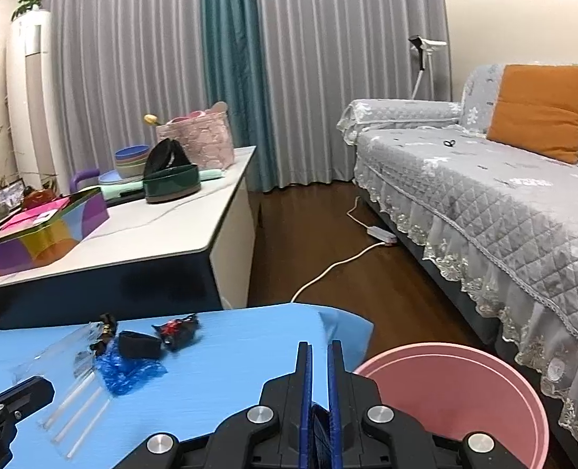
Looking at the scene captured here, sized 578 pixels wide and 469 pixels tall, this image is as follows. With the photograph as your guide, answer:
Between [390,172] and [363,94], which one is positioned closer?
[390,172]

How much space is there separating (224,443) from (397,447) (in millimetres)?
40

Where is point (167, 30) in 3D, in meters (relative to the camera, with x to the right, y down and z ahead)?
(-0.861, -1.437, 1.810)

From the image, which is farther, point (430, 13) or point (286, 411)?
point (430, 13)

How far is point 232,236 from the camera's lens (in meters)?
0.632

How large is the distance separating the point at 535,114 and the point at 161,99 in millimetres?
2155

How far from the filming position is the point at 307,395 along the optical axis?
8.2cm

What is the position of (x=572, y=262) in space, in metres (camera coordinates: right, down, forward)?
(0.407, 0.025, 0.333)

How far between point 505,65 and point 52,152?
2674 millimetres

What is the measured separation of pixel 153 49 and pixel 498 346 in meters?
2.466

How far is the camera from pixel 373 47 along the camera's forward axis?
1.942m

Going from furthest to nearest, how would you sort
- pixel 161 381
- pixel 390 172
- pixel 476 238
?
pixel 390 172 → pixel 476 238 → pixel 161 381

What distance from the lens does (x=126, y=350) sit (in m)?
0.333

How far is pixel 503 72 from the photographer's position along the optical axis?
109.9 centimetres

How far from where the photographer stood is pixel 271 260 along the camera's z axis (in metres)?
1.286

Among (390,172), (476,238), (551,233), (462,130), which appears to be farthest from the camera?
(462,130)

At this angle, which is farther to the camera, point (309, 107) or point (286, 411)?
point (309, 107)

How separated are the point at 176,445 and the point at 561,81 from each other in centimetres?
138.9

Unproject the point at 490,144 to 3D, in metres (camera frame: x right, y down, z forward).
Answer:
(0.797, -0.393, 1.095)

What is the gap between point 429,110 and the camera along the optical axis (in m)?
1.619

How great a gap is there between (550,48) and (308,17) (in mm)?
1514

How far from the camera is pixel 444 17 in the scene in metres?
1.784

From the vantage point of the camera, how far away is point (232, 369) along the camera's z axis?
0.341 meters
